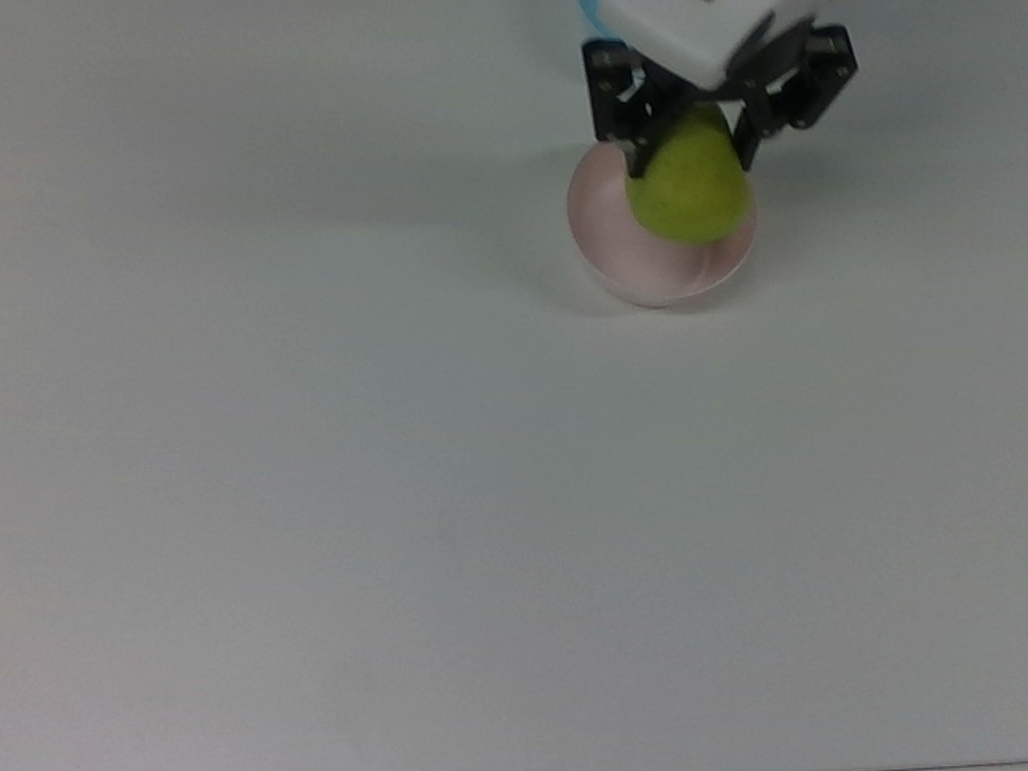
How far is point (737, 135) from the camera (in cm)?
79.9
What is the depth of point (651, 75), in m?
0.711
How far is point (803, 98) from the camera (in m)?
0.749
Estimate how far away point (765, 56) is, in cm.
66.1
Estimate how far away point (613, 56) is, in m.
0.712
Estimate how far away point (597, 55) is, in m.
0.713
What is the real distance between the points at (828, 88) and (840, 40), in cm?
2.6
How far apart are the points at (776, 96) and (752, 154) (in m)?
0.037
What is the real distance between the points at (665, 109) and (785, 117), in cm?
7.7
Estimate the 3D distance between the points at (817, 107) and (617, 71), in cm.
11.6
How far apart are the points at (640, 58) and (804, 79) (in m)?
0.099
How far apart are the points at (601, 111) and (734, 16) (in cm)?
14.9
